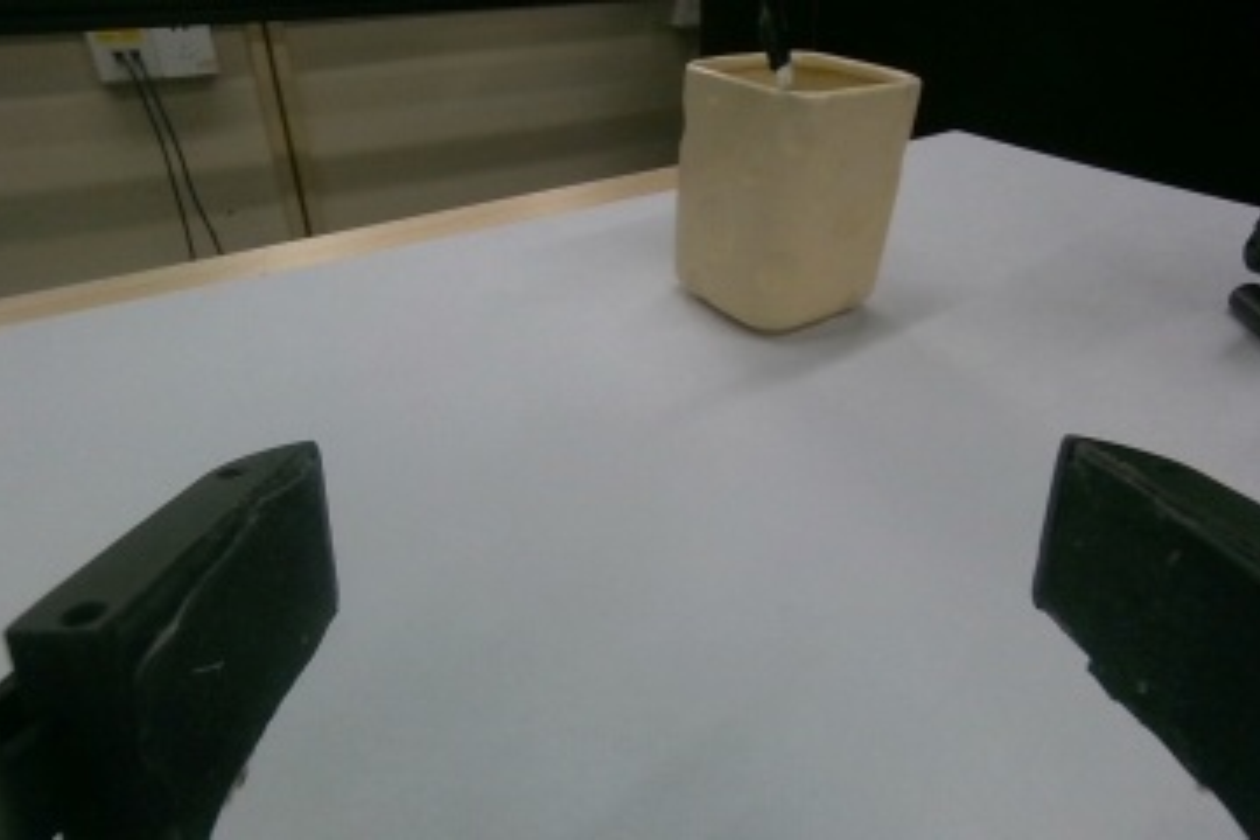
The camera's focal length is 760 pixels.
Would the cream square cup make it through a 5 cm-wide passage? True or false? False
